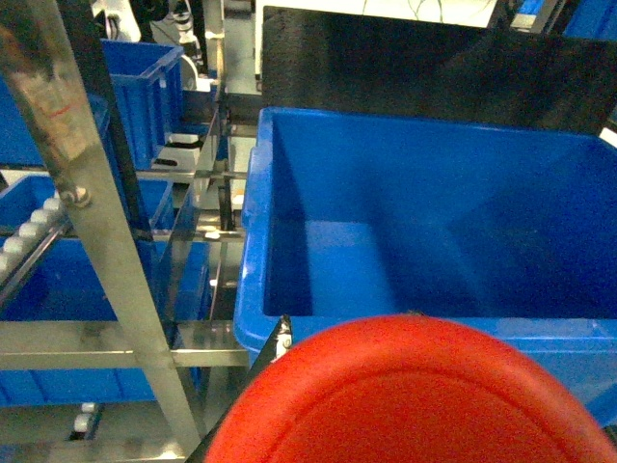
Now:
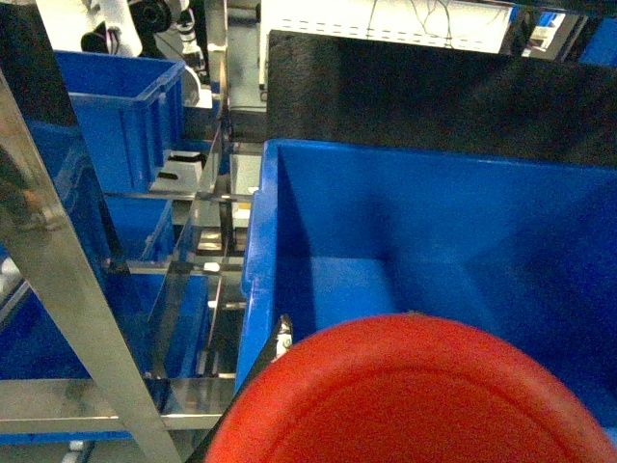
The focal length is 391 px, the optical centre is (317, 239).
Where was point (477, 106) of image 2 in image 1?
[456, 75]
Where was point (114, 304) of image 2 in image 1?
[133, 228]
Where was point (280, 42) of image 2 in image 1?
[273, 16]
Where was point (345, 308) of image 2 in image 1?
[337, 264]
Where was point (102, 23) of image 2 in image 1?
[102, 11]
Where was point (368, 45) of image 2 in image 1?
[354, 19]
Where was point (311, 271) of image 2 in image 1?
[306, 233]
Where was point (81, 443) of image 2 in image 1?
[92, 405]
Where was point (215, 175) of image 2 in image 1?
[214, 156]
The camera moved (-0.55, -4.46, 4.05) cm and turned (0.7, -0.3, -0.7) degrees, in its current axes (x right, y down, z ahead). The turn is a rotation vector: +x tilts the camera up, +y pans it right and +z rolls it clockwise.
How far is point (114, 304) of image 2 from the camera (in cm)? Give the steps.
Match in image 1: (133, 228)
Lens distortion: small
With the camera's turn undone = (133, 228) rotated by (-0.7, 0.3, 0.7) degrees = (136, 231)
Disparity in y = 231 - 304 = -73 px
Pixels from centre = 231 - 239 = -8 px
Depth = (focal length * move down - pixels from centre * move ahead) / disparity = (391 * (-4.46) - (-8) * 4.05) / (-73) = (-1743.86 - (-32.4)) / (-73) = -1711.46 / (-73) = 23.4 cm
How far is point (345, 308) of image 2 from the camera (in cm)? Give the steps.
Match in image 1: (337, 264)
Lens distortion: small
With the camera's turn undone = (337, 264) rotated by (-0.7, 0.3, 0.7) degrees = (339, 269)
Disparity in y = 269 - 308 = -39 px
Pixels from centre = 269 - 239 = 30 px
Depth = (focal length * move down - pixels from centre * move ahead) / disparity = (391 * (-4.46) - 30 * 4.05) / (-39) = (-1743.86 - 121.5) / (-39) = -1865.36 / (-39) = 47.8 cm
